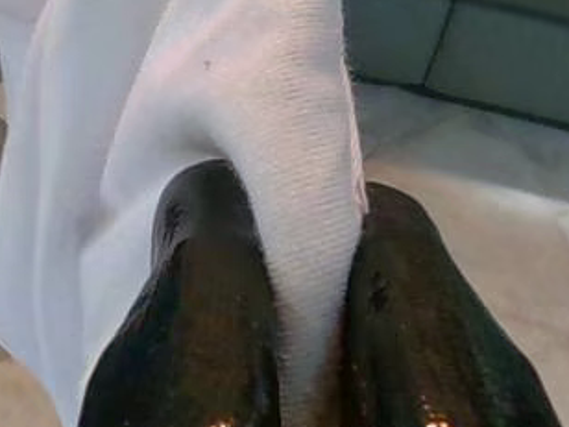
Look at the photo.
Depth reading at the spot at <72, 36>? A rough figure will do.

Approximately 5 inches.

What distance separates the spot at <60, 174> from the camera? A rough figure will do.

Approximately 6 inches.

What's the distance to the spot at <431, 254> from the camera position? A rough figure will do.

Approximately 3 inches.

